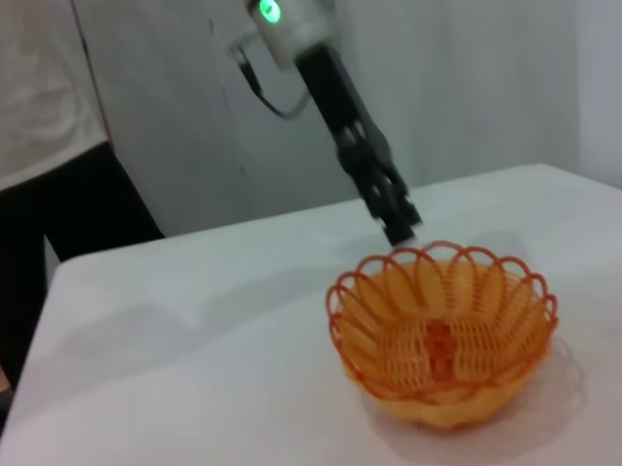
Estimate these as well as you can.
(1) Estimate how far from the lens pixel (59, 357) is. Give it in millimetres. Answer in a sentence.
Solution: In this image, the depth of pixel (59, 357) is roughly 528 millimeters.
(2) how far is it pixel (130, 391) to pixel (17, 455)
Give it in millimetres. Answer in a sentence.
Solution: A straight line from pixel (130, 391) to pixel (17, 455) would be 80 millimeters long.
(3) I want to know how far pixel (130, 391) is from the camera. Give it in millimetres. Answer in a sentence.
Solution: Pixel (130, 391) is at a depth of 468 millimeters.
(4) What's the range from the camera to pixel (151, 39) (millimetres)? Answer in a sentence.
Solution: Pixel (151, 39) lies at roughly 1963 millimeters from the camera.
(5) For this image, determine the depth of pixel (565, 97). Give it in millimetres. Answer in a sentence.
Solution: The distance between the lens and pixel (565, 97) is 1045 millimeters.
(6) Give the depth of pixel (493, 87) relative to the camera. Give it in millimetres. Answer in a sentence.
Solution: The distance from the camera to pixel (493, 87) comes out to 1243 millimeters.
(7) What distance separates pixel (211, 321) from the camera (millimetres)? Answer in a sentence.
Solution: Seen from the camera, pixel (211, 321) lies at a depth of 553 millimeters.
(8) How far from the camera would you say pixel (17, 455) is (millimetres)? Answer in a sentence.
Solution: From the viewpoint of this photo, pixel (17, 455) is 415 millimeters away.
